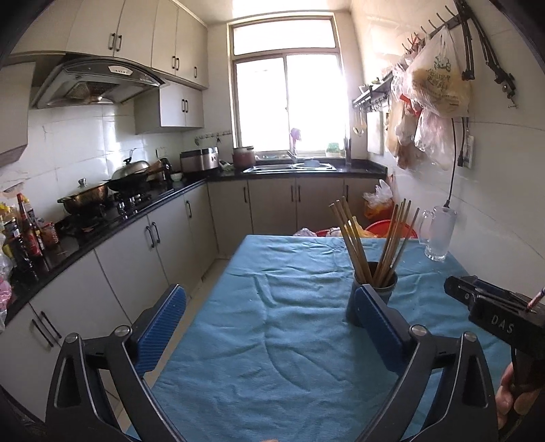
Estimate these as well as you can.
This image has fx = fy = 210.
Quick one: the cloth at (x=272, y=340) or pixel (x=270, y=368), which is farther out from the camera?
A: the cloth at (x=272, y=340)
B: pixel (x=270, y=368)
A

Give me the depth of the chopsticks at (x=354, y=238).
A: 788 mm
B: 214 mm
C: 510 mm
D: 330 mm
D

Along the viewing direction, how far away is pixel (x=371, y=162)?
A: 1119 mm
B: 1697 mm
C: 738 mm
D: 487 mm
B

Who's farther from the camera here, pixel (x=248, y=138) or pixel (x=363, y=332)?
A: pixel (x=363, y=332)
B: pixel (x=248, y=138)
B

Next, the distance between pixel (x=214, y=180) and the cloth at (x=272, y=340).
A: 1514 mm
B: 826 mm
C: 450 mm
D: 246 mm
A

